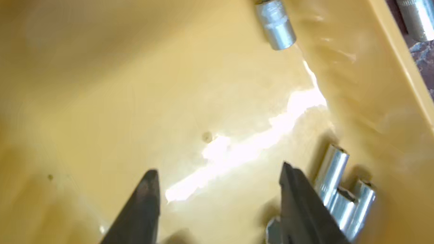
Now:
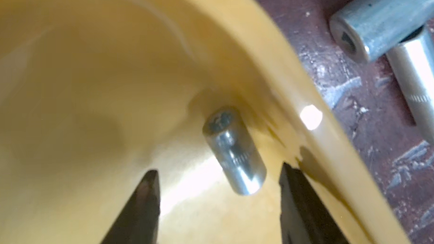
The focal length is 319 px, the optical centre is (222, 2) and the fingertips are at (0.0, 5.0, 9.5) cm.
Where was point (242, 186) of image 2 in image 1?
[280, 39]
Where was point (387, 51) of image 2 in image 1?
out of view
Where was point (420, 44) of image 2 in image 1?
out of view
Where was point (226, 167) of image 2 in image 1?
[269, 27]
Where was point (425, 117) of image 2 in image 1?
[412, 17]
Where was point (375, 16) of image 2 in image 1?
out of view
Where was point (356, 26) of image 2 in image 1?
out of view
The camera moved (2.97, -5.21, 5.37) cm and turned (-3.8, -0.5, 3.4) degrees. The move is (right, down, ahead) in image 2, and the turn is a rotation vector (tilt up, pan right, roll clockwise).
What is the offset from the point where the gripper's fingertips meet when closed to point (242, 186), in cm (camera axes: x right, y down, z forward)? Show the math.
In image 1: (280, 39)
Lens distortion: small
Without the rotation = (280, 39) rotated by (3.8, 0.5, -3.4) degrees = (284, 14)
Parallax in y = 14 - 186 = -172 px
Pixels from centre = 14 - 2 = 12 px
Depth = (focal length × move down - pixels from centre × move ahead) / parallax = (319 × (-5.21) - 12 × 5.37) / (-172) = (-1661.99 - 64.44) / (-172) = -1726.43 / (-172) = 10.0 cm
Right of the camera ≈ 0.6 cm
Down from the camera ≈ 5.4 cm
From the fingertips = (right, down, depth) - fingertips = (0.6, 5.4, 10.0) - (0.0, 5.0, 9.5) = (0.6, 0.4, 0.5) cm
Between the fingers? yes
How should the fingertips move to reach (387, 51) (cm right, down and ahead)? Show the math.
In image 1: out of view, so can't triangulate
Depth ≈ 12.1 cm
Right of the camera ≈ 6.3 cm
Down from the camera ≈ 1.7 cm
From the fingertips = (right, down, depth) - fingertips = (6.3, 1.7, 12.1) - (0.0, 5.0, 9.5) = (6.3, -3.3, 2.6) cm
Between the fingers? no
